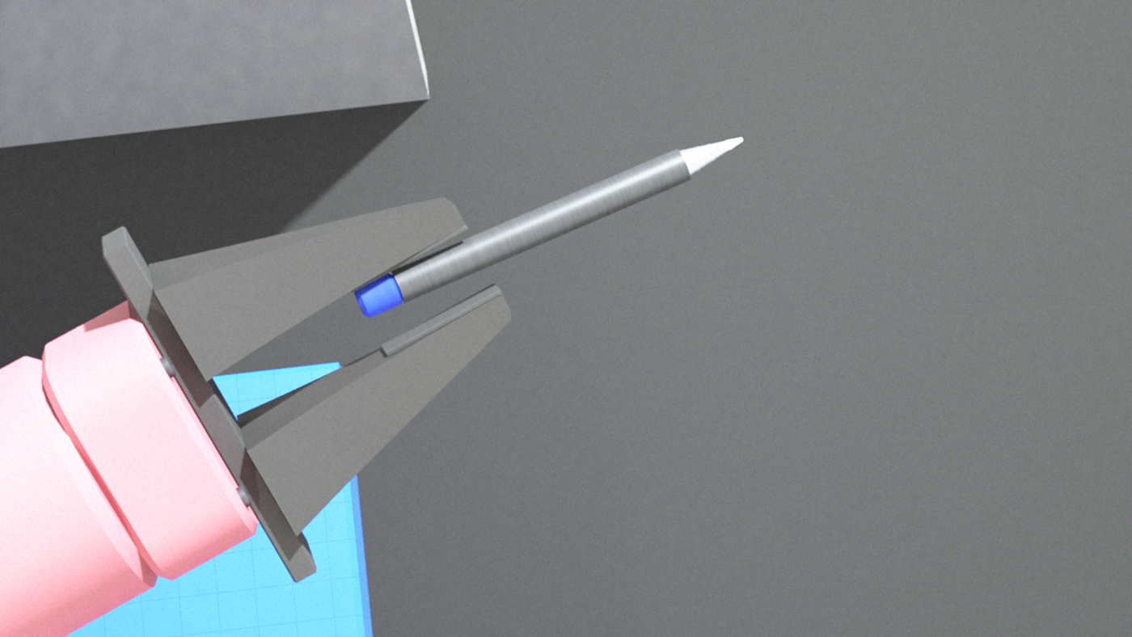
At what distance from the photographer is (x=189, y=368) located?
0.475 meters

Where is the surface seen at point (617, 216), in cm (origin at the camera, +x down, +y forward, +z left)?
(-6.9, 145.0, -3.4)

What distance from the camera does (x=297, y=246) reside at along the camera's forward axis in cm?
47.8

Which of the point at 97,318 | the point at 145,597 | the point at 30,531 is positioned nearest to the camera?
the point at 30,531

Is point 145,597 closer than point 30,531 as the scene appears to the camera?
No

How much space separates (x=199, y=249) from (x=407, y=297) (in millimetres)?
980

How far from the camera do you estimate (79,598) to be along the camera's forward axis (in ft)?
1.533

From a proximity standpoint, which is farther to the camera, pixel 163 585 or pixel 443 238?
pixel 163 585

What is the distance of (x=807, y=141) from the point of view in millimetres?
1459

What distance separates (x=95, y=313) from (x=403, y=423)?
98.6cm

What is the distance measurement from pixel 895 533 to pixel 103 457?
100.4 centimetres

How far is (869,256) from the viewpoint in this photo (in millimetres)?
1443

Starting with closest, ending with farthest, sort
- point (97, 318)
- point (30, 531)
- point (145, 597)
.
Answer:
point (30, 531) < point (97, 318) < point (145, 597)

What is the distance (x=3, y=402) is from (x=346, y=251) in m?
0.081

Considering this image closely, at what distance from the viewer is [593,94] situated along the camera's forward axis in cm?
146.5

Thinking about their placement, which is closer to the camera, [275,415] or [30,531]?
[30,531]

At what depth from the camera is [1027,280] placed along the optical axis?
1.440m

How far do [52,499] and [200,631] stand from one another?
8.24 inches

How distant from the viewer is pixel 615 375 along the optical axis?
1.429 metres

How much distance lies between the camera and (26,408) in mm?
462

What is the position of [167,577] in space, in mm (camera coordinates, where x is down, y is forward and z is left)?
(57, 476, 88)

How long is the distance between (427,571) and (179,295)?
3.126ft

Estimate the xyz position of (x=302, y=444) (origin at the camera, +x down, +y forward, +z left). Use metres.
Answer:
(0.028, 0.484, 0.059)
